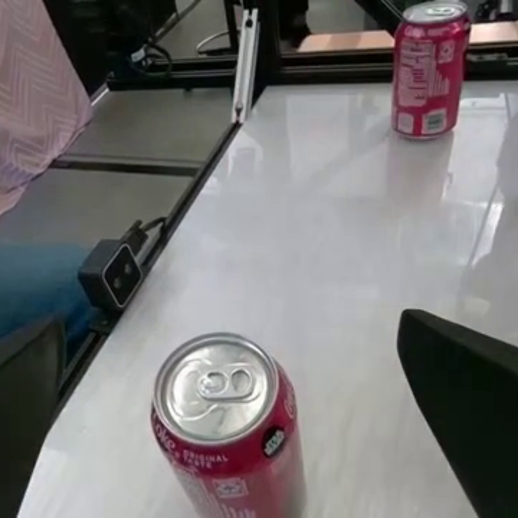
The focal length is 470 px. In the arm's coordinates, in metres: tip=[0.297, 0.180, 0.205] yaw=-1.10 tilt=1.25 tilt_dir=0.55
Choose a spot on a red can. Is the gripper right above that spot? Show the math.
Red can: at (223, 423)
Where the gripper would land: below the image
Gap right in the image ≈ -0.018 m
Gap up in the image ≈ 0.031 m
Image right, in the arm's axes = (cos(yaw), sin(yaw)) = (cos(-1.10), sin(-1.10)) = (0.454, -0.891)
Image up, in the arm's axes = (-sin(yaw), cos(yaw)) = (0.891, 0.454)
Move = gap right × image right + gap up × image up = -0.018 × (0.454, -0.891) + 0.031 × (0.891, 0.454) = (0.019, 0.030) m
Target = tip + move = (0.297, 0.180) + (0.019, 0.030) = (0.316, 0.210) m
Length of the move = √(0.019² + 0.030²) = 0.036 m
Lined up (within 0.02 m)? 0.036 ≥ 0.02, so no
